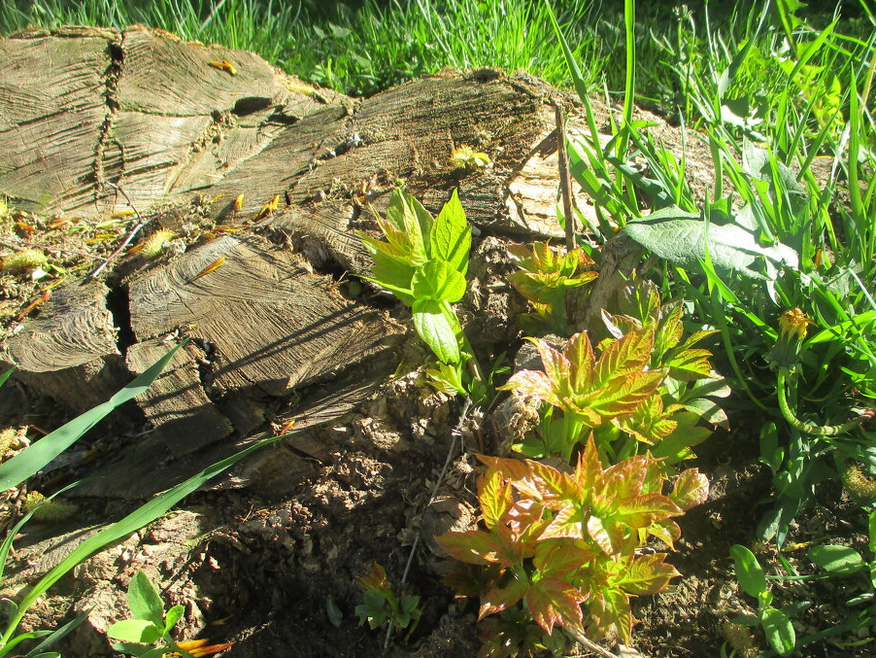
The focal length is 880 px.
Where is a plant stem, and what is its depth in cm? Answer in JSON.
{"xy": [805, 425], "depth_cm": 47.6}
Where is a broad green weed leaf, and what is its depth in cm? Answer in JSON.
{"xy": [708, 239], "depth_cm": 47.3}
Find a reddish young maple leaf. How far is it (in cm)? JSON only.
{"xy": [592, 376], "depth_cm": 45.5}
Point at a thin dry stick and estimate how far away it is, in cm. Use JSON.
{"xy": [404, 581], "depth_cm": 48.8}
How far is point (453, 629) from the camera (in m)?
0.478
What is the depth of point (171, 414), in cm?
54.8
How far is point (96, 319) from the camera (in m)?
0.584
